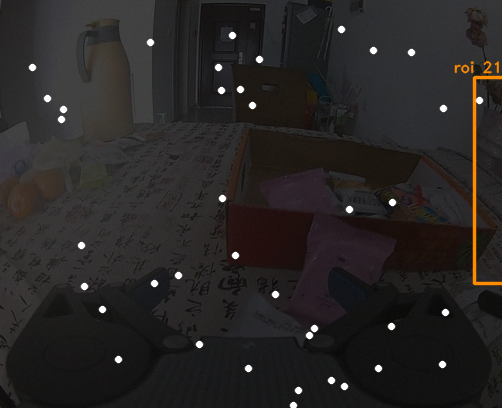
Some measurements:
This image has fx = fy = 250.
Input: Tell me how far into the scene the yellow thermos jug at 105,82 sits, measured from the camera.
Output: 44.8 centimeters.
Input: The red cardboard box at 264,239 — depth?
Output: 20.6 centimeters.
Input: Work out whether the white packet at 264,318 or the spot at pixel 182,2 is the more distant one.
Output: The spot at pixel 182,2.
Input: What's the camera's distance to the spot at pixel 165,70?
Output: 265.3 centimeters.
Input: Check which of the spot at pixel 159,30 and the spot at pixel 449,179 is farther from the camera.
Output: The spot at pixel 159,30.
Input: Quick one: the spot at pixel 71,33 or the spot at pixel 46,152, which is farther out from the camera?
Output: The spot at pixel 71,33.
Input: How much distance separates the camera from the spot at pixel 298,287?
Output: 17.4 centimeters.
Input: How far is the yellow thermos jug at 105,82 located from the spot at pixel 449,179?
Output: 70.1 centimeters.
